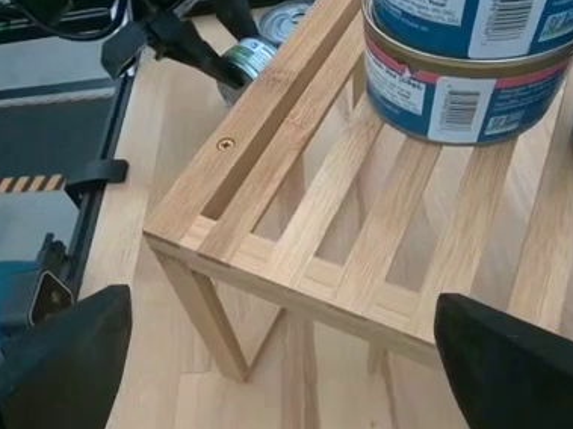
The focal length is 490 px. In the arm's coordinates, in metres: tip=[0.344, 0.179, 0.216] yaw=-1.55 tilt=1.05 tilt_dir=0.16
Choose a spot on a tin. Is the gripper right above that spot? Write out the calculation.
Tin: pixel (484, 3)
Spot straight below the gripper: (318, 392)
Gap right in the picture ~ 0.066 m
Gap up in the picture ~ 0.092 m
Picture right, in the arm's axes = (cos(yaw), sin(yaw)) = (cos(-1.55), sin(-1.55)) = (0.021, -1.000)
Picture up, in the arm's axes = (-sin(yaw), cos(yaw)) = (1.000, 0.021)
Move = gap right * picture right + gap up * picture up = 0.066 * (0.021, -1.000) + 0.092 * (1.000, 0.021) = (0.093, -0.064) m
Goal = tip + move = (0.344, 0.179) + (0.093, -0.064) = (0.437, 0.115) m
Distance to move = sqrt(0.093**2 + (-0.064)**2) = 0.113 m
Lined up (within 0.02 m)? 0.113 >= 0.02, so no
